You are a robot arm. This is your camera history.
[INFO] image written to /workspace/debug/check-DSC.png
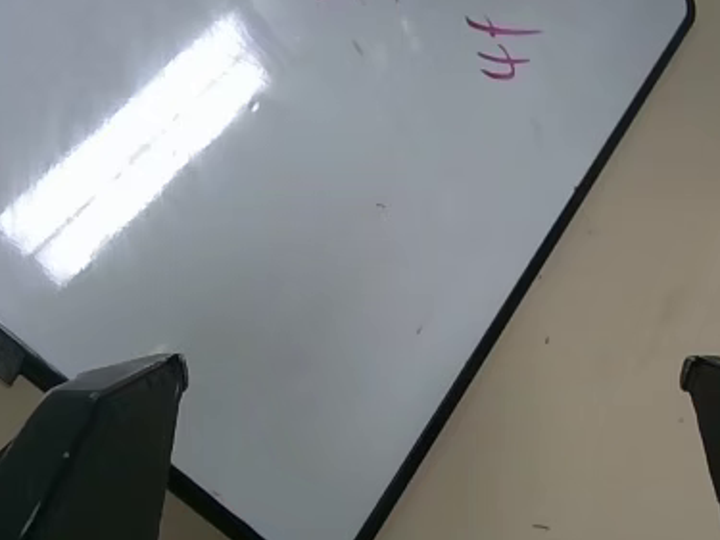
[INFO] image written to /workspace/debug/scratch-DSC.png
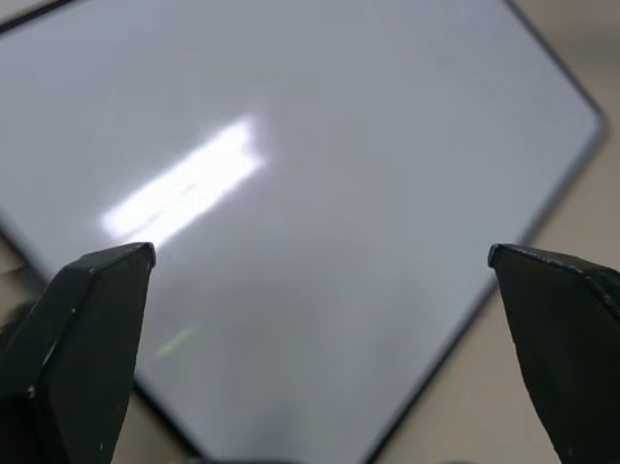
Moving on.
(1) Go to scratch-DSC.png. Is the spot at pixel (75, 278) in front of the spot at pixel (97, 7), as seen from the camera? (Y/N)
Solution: Y.
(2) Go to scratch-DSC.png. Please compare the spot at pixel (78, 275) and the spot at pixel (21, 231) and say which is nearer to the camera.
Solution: spot at pixel (78, 275)
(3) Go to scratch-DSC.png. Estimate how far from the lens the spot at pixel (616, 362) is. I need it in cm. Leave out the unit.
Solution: 7.1
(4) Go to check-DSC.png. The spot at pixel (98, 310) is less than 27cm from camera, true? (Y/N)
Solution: Y.
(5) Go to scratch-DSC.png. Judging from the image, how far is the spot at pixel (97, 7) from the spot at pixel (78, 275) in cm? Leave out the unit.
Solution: 13.4
